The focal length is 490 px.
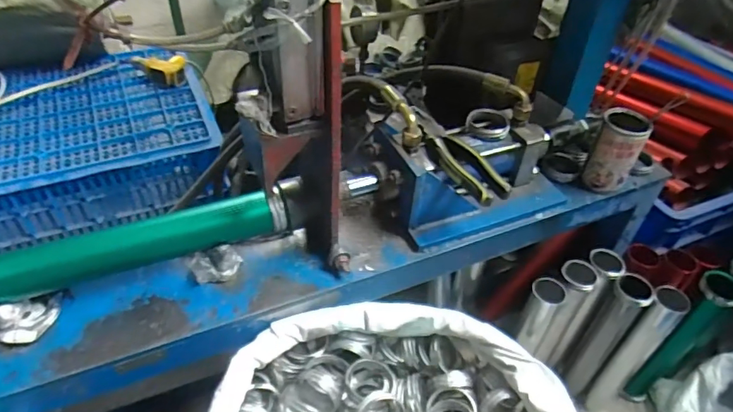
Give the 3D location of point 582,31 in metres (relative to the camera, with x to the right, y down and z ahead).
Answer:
(0.312, -0.251, 0.710)

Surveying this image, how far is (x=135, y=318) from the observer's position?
0.547m

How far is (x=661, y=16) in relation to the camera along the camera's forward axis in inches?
32.26

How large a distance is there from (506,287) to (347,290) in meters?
0.570

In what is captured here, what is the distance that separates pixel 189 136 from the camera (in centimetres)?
99.3

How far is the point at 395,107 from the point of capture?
2.050 feet

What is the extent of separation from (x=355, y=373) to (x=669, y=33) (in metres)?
1.013

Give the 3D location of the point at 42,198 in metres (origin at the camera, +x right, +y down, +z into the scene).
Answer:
(-0.595, -0.015, 0.905)

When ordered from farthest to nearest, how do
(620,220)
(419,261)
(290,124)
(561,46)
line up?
(620,220)
(561,46)
(419,261)
(290,124)

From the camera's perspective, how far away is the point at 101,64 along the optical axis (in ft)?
3.783

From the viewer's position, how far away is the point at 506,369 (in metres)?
0.558

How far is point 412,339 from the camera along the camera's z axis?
61.3 cm

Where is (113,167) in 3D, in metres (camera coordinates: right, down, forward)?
(-0.474, -0.073, 0.922)

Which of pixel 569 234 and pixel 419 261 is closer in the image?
pixel 419 261

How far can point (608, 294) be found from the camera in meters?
0.828

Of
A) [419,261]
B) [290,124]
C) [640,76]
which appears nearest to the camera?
[290,124]

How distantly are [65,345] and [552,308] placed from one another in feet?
2.283

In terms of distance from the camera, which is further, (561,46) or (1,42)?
(1,42)

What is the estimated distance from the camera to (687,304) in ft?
2.605

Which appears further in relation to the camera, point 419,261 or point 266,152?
point 419,261

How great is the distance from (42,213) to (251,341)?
61.2 cm

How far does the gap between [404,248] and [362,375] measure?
168 mm

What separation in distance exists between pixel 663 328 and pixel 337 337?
574mm
